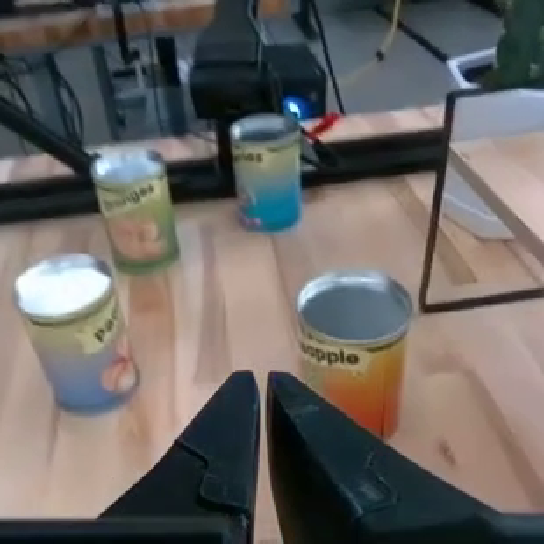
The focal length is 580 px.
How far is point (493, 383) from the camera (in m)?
0.404
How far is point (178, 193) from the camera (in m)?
0.649
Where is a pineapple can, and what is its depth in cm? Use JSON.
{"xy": [357, 351], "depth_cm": 31.7}
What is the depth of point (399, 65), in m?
3.256
